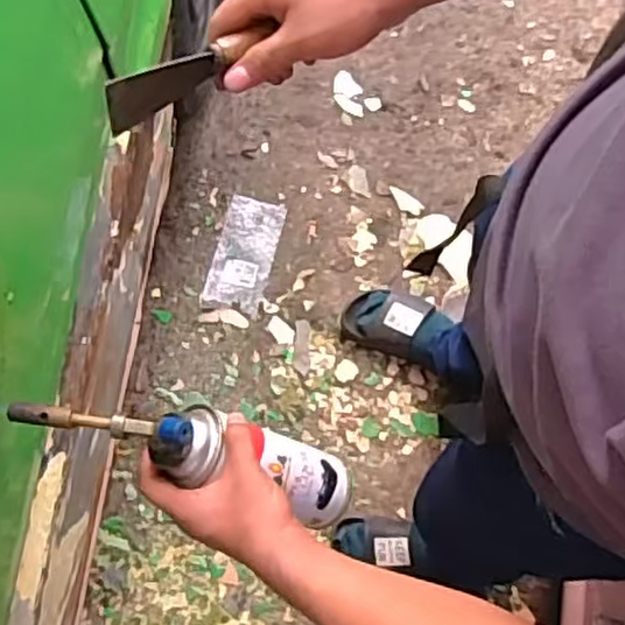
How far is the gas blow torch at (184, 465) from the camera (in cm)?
59.8
